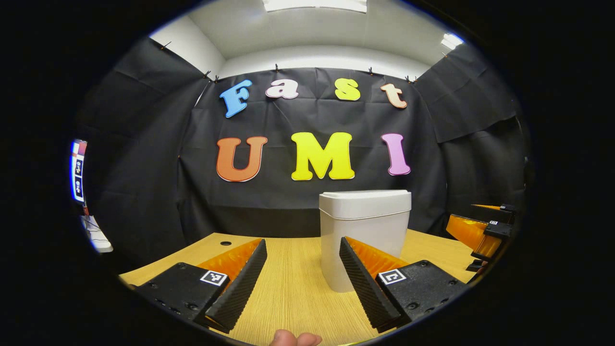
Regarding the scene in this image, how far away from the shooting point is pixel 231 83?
0.820m

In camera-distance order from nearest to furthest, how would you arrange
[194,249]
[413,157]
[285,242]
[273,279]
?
[273,279], [194,249], [285,242], [413,157]

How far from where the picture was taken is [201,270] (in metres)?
0.062

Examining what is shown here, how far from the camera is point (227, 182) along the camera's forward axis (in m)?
0.729

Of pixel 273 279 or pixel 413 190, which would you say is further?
pixel 413 190

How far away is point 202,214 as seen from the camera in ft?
2.291

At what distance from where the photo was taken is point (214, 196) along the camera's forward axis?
712mm

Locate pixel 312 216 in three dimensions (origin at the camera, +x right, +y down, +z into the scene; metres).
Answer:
(0.032, 0.220, 0.735)

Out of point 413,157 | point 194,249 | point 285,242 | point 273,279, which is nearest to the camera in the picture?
point 273,279

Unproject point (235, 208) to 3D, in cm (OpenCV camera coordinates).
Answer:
(-35.8, 18.3, 71.5)

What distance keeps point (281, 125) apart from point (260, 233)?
0.662m

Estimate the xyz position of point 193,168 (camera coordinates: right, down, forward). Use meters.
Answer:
(-0.623, -0.053, 0.689)

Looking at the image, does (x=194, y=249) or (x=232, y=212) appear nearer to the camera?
(x=194, y=249)

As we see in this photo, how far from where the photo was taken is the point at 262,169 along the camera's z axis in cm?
76.0

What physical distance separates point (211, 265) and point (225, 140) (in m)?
0.845

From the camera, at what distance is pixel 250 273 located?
89mm

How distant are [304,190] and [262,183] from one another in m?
0.214

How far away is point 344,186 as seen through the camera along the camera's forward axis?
0.774 metres

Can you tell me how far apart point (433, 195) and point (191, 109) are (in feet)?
5.411

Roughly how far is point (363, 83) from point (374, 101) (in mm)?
197

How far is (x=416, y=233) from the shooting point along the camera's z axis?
56.4 cm

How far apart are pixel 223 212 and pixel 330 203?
2.163 feet

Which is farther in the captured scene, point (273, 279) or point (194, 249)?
point (194, 249)
